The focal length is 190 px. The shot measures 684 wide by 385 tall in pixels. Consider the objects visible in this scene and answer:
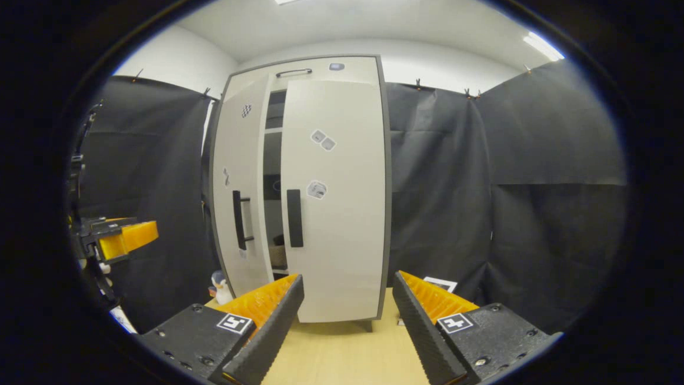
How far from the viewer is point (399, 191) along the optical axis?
1.020 metres

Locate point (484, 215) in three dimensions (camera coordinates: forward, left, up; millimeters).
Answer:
(918, -888, -145)

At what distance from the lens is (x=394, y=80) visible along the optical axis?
3.354 ft

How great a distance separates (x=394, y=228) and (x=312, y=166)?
29.38 inches

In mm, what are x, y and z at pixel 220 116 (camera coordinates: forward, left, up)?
(442, 370, 271)

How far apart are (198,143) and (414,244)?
1.485 m

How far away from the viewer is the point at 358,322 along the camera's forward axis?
1.829 feet

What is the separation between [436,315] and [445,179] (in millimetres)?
1081

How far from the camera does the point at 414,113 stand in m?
1.011

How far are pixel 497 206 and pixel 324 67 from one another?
1.182m

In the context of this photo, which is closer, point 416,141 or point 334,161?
point 334,161

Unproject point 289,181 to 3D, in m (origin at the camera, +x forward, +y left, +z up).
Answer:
(0.438, 0.125, 0.032)

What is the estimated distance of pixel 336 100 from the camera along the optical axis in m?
0.441

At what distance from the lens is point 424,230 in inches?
39.28

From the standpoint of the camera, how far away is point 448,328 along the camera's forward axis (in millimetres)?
53

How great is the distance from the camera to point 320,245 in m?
0.450

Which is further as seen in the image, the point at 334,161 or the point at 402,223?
the point at 402,223

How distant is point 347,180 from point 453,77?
1.386 meters

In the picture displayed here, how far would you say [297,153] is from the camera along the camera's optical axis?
0.439 meters

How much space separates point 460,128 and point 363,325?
131.0 cm

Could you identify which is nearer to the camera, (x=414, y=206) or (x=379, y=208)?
(x=379, y=208)
